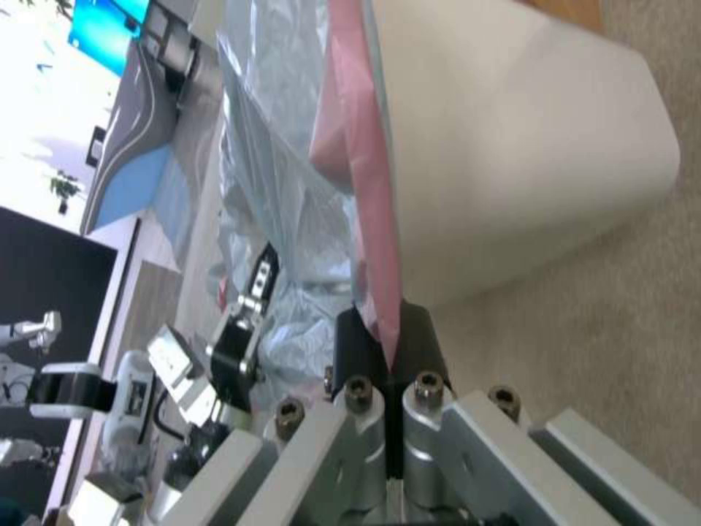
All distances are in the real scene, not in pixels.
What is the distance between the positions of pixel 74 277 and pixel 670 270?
253.28 inches

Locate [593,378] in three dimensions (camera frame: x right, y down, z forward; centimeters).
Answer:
(32.4, 11.6, 47.2)

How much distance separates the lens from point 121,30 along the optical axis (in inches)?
200.94

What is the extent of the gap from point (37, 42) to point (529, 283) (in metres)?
6.36

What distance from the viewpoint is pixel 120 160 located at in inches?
196.31

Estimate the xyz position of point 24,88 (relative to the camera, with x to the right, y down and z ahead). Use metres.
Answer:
(-4.256, -1.701, 4.604)

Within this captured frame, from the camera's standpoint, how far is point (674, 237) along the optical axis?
438 millimetres

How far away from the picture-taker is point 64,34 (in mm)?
4781

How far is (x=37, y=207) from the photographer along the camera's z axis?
4840 millimetres

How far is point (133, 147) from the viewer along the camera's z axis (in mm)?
5061

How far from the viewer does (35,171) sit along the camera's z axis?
4.78 metres

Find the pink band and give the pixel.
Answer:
[365, 183]

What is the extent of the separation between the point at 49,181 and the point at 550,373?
20.756 ft

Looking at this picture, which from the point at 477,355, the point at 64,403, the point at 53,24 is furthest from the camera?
the point at 53,24

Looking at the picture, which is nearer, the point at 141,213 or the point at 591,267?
the point at 591,267

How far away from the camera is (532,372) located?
0.53 m

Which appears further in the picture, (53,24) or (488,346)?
(53,24)

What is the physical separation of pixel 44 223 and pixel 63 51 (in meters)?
1.79
